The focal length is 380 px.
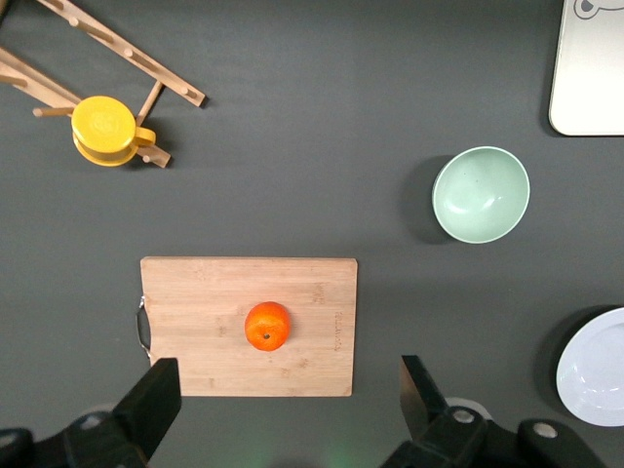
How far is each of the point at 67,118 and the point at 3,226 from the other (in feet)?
0.647

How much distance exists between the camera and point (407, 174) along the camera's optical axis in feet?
1.844

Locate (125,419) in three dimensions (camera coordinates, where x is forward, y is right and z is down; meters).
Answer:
(0.113, -0.057, 0.055)

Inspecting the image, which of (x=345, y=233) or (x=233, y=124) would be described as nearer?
(x=233, y=124)

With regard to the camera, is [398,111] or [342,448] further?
[342,448]

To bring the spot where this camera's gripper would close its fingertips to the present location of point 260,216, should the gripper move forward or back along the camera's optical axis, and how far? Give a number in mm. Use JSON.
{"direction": "forward", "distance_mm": 408}

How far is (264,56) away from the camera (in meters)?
0.521

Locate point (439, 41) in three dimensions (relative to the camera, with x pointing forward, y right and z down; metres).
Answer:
(0.521, 0.173, -0.273)

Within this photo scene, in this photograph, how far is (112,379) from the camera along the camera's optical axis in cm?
63.1

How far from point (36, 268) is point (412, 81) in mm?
635

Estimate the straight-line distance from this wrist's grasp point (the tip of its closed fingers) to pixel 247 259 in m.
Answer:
0.425

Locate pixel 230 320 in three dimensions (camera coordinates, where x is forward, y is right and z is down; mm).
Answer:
(598, -133, 130)

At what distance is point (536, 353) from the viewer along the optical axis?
636mm

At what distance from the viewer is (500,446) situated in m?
0.100

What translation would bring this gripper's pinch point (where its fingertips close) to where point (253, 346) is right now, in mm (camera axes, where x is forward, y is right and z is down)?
(390, -79, 97)

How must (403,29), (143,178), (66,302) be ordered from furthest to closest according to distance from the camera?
(66,302) → (143,178) → (403,29)

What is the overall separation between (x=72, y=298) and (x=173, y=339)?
0.562 ft

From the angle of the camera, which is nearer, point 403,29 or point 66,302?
point 403,29

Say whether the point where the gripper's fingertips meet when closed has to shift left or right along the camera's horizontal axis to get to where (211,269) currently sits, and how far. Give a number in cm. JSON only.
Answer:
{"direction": "left", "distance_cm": 14.9}

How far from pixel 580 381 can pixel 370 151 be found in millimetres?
523

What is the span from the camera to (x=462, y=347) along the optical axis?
2.067 feet

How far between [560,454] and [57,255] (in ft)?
2.202

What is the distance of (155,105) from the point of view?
0.532 m

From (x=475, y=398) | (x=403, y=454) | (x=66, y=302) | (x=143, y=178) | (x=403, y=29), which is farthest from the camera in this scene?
(x=475, y=398)

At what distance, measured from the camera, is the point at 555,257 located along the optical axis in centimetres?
59.7

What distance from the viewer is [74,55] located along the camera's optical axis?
1.689ft

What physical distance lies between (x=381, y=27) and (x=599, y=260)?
49.5 centimetres
